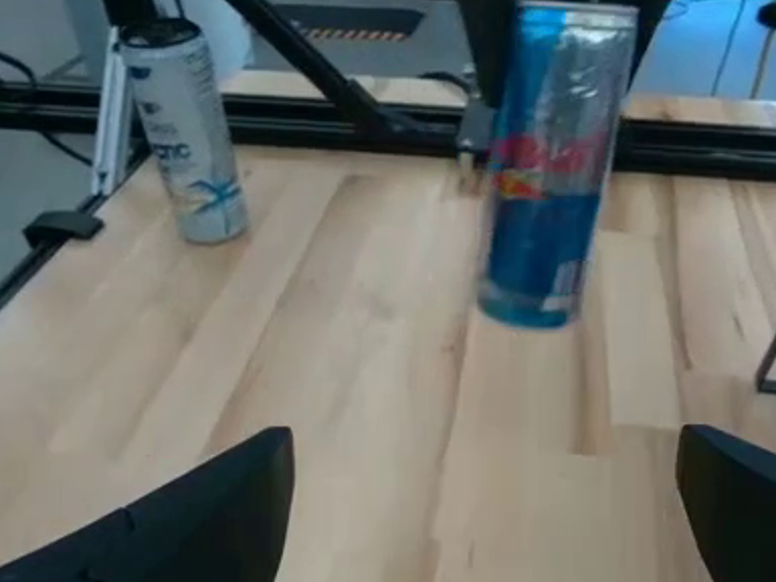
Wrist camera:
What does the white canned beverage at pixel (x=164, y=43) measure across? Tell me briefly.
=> My estimate is 0.056 m.
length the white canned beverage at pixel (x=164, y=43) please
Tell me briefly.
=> 0.159 m, roughly.
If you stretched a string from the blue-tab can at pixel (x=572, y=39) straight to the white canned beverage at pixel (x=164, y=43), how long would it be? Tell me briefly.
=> About 0.315 m apart.
